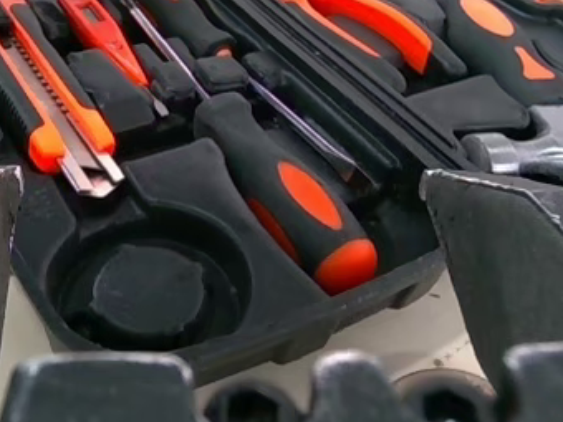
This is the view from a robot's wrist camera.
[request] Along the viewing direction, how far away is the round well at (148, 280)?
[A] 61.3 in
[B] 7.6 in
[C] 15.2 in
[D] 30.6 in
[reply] [B] 7.6 in
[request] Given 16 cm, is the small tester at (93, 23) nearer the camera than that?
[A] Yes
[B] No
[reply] [B] No
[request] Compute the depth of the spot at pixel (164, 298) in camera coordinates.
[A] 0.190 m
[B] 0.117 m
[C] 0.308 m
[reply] [A] 0.190 m
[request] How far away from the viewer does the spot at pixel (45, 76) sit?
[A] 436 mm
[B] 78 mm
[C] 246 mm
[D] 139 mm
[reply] [C] 246 mm
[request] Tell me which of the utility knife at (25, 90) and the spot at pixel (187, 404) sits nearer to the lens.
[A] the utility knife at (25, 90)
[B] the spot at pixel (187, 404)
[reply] [B] the spot at pixel (187, 404)
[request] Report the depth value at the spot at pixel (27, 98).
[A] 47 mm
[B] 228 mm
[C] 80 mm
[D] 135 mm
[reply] [B] 228 mm
